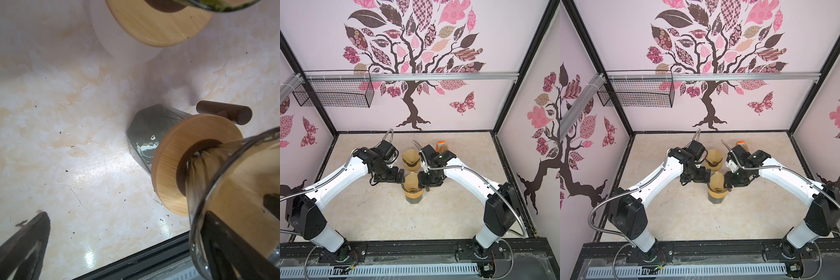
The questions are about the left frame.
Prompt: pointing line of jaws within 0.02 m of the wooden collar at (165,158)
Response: no

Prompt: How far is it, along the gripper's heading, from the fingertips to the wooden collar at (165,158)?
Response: 0.053 m

